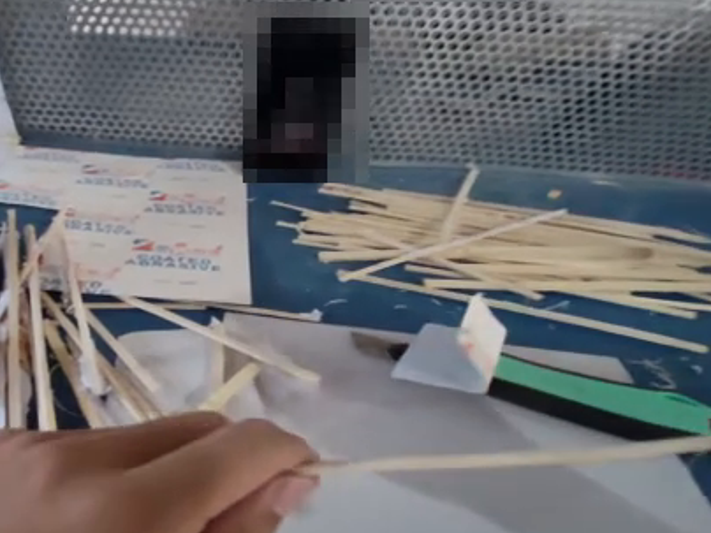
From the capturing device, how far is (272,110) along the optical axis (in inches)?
19.99

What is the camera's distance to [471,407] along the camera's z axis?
1.015 ft

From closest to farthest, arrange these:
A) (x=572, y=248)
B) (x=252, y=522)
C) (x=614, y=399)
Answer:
(x=252, y=522), (x=614, y=399), (x=572, y=248)

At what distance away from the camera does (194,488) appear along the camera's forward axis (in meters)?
0.108

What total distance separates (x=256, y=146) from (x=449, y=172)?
0.663 ft

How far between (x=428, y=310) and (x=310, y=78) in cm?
31.8

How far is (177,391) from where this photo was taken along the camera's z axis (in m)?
0.264

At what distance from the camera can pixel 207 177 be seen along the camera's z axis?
1.664 feet

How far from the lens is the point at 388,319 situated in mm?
364

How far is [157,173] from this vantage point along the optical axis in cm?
49.8

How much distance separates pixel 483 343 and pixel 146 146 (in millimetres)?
419

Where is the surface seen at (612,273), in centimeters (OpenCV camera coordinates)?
(16.9, 1.0, 46.4)

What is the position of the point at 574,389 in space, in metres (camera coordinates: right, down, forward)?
(0.105, 0.084, 0.319)

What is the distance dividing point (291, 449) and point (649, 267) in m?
0.412

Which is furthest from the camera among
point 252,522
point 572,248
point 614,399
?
point 572,248

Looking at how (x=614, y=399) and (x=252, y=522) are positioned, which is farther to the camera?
(x=614, y=399)

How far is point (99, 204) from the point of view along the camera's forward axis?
1.388 feet

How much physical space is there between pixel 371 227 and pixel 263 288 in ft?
0.426

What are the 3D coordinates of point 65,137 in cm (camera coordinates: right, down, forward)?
(-28.7, -17.8, 51.5)

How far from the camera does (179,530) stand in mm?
104

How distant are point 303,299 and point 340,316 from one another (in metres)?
0.027
